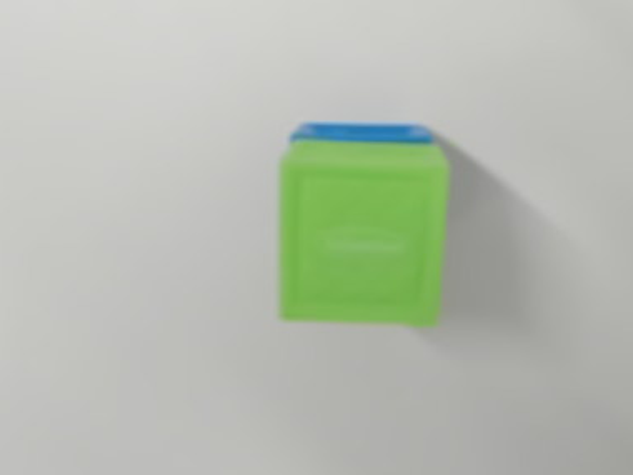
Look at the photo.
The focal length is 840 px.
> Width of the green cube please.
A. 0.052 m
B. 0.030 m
A.
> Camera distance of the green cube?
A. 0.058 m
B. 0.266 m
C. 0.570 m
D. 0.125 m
B.
